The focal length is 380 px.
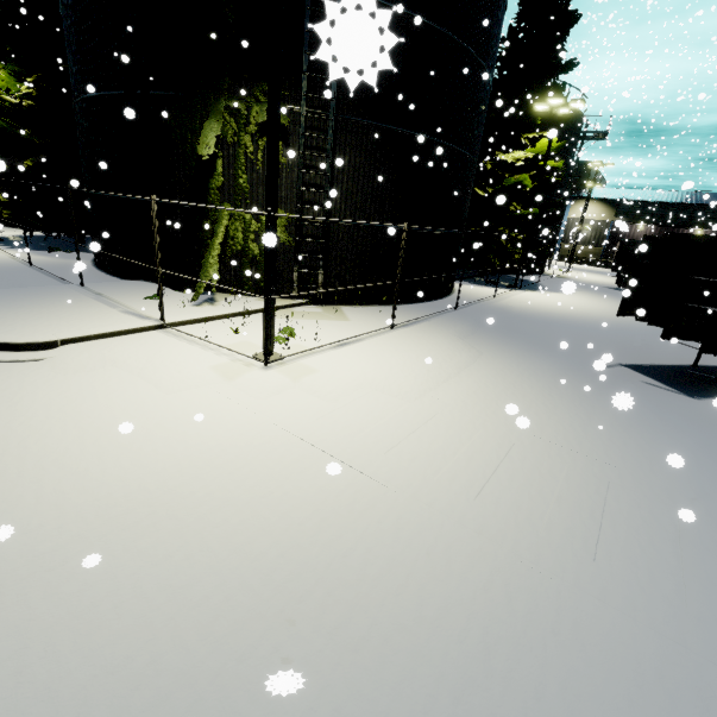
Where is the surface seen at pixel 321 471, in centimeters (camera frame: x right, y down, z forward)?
(-50, 154, 522)

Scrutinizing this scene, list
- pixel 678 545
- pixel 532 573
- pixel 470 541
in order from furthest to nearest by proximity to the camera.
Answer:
pixel 678 545
pixel 470 541
pixel 532 573

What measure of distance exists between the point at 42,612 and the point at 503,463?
18.1 feet

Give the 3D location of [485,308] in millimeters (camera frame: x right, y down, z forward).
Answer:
(5556, -2180, 16502)

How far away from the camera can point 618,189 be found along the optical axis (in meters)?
56.8

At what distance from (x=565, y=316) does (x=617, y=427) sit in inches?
439

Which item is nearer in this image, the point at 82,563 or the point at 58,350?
the point at 82,563

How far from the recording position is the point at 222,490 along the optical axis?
4699mm

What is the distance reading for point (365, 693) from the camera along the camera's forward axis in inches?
113

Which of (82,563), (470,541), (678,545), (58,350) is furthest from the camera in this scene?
(58,350)

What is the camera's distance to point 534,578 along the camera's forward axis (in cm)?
394

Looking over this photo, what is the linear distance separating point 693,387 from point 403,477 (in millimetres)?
9599

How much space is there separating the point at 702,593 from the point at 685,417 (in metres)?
5.51

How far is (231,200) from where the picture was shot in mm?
12265

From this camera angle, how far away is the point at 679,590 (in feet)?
13.1

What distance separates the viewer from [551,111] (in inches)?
905

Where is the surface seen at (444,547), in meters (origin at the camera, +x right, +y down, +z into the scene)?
(0.95, 2.08, 4.21)

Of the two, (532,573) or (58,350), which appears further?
(58,350)

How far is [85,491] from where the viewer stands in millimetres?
4457

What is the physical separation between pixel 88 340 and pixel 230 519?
6.48 meters

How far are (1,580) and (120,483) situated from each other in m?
1.34

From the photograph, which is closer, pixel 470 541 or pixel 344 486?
pixel 470 541

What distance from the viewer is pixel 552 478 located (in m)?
5.61
